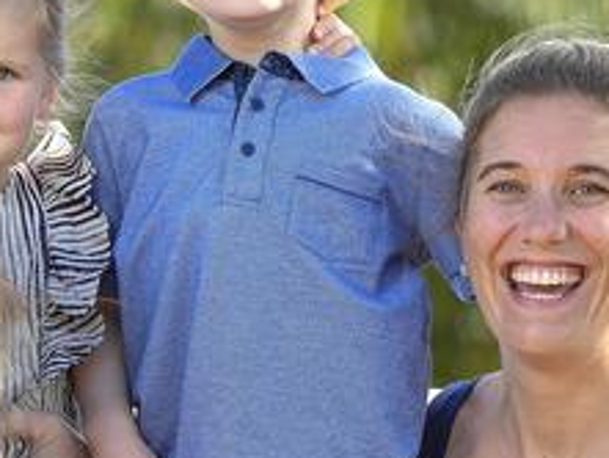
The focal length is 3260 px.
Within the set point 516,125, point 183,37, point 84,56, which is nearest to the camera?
point 516,125

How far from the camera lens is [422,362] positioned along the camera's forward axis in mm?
4040

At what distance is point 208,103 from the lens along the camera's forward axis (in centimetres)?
408

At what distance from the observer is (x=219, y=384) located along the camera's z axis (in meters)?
3.99

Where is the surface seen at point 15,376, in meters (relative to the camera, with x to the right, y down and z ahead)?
(-0.37, 0.19, 4.11)

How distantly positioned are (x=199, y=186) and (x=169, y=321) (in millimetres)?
173

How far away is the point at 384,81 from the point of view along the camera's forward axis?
13.4ft

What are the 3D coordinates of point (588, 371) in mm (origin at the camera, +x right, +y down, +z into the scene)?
(343, 172, 3971)

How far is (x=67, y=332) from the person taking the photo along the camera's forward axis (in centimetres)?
412

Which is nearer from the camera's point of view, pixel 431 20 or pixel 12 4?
pixel 12 4

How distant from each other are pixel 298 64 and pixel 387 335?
13.8 inches

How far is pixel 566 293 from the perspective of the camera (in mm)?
3891

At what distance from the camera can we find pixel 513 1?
269 inches

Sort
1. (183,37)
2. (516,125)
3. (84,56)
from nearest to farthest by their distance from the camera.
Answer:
(516,125) → (84,56) → (183,37)

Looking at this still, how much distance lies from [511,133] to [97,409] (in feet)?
2.08

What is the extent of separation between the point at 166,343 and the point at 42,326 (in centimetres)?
18

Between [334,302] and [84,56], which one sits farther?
[84,56]

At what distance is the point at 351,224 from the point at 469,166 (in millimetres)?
159

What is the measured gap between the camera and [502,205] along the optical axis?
389cm

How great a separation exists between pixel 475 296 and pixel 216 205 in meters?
0.34

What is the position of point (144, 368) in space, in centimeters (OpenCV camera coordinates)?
(-20, 17, 407)

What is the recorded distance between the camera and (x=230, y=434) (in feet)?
13.1
